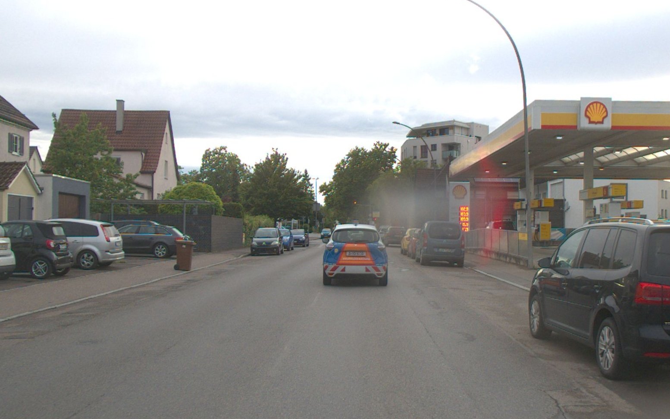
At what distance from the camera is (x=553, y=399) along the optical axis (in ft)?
20.4

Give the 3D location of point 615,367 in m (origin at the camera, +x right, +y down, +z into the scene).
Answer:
(2.92, 1.57, 7.11)

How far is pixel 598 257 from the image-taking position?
8127 millimetres

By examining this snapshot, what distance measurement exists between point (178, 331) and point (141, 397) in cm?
415

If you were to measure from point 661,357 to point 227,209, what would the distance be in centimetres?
4364

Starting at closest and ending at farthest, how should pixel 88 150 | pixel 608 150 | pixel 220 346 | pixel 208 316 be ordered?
pixel 220 346 < pixel 208 316 < pixel 608 150 < pixel 88 150

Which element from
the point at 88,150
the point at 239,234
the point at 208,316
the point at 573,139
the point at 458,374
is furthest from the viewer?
the point at 239,234

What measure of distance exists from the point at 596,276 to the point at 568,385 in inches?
63.4

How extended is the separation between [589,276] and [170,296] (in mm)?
10788

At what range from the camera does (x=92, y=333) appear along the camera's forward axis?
10.6 meters

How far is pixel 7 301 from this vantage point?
14.9 meters

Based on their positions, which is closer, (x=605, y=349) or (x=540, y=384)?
(x=540, y=384)

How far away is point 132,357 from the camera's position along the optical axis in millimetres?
8632

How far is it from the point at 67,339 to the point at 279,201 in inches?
2385

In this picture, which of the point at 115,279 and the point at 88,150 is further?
the point at 88,150

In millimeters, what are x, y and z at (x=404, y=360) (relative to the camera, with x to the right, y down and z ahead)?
(804, 1656, 7968)

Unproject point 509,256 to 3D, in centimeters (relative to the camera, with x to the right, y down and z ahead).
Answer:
(766, 198, 3015)

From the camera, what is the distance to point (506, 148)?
34.7 metres

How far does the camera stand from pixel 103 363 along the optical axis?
27.2 ft

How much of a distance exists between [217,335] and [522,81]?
19098 mm

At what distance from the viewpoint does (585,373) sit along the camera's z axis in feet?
24.1

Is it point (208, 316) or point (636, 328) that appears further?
point (208, 316)

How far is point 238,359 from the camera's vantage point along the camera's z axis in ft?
27.0
